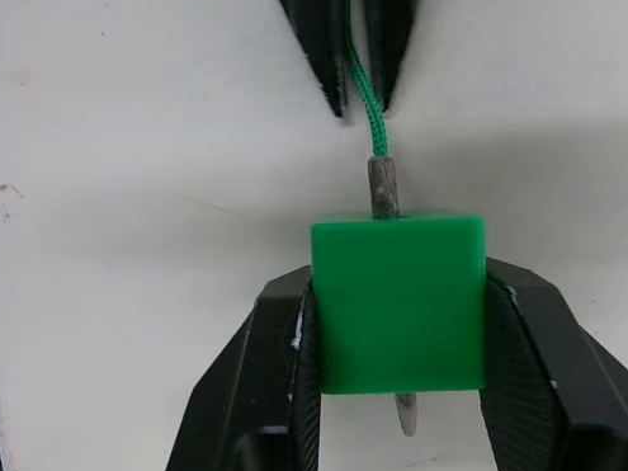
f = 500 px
Input: what is distance between the dark green block at (400, 306) and the spot at pixel (211, 241)
A. 1.9 cm
B. 3.0 cm
C. 4.8 cm
Output: C
Input: Could you work out the distance between the spot at pixel (296, 220) and the spot at pixel (501, 358)?
A. 1.1 cm
B. 5.1 cm
C. 2.3 cm
D. 11.1 cm
Output: B
Input: The spot at pixel (93, 161) is less than 21 cm from camera, true?
A. No
B. Yes
Output: B
Input: depth from camera for the dark green block at (400, 306)
A. 7.8 cm
B. 17.0 cm
Output: A
